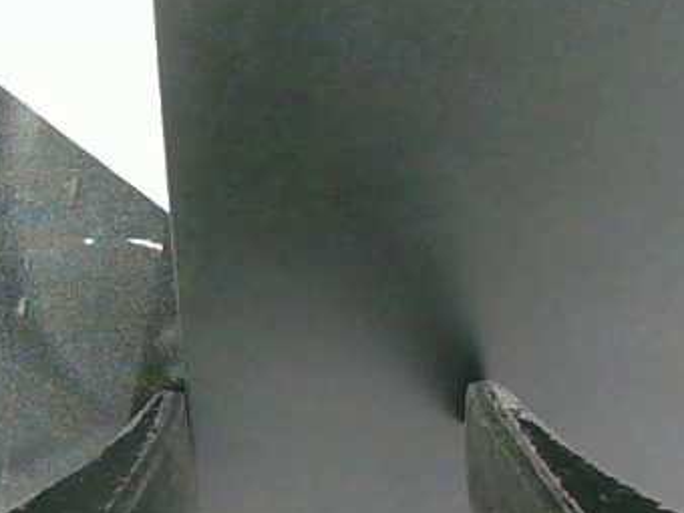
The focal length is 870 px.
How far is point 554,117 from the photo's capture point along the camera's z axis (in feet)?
0.398

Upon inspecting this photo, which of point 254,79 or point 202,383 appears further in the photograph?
point 202,383

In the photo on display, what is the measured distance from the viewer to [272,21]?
11.0cm

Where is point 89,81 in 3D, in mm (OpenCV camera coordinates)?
(-32, -22, 112)

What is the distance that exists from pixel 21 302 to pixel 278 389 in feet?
0.134

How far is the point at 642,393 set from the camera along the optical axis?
0.149 meters

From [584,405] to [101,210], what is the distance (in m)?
0.086

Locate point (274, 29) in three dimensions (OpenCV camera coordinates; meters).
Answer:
(-0.008, -0.028, 0.110)

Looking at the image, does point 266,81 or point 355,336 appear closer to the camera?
point 266,81

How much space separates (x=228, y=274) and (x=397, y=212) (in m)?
0.026

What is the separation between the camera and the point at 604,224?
0.131 metres

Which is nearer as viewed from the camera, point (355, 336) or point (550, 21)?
point (550, 21)

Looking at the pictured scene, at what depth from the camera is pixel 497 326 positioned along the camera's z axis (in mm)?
137

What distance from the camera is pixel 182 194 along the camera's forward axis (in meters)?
0.119

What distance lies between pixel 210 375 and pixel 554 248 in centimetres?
5.6

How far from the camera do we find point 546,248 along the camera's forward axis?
0.432 feet

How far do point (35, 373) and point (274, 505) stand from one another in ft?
0.151

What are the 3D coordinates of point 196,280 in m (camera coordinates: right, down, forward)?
(-0.021, 0.004, 0.126)

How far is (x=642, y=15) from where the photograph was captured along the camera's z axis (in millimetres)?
116

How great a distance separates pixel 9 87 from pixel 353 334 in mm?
60

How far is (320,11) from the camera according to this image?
0.110 metres
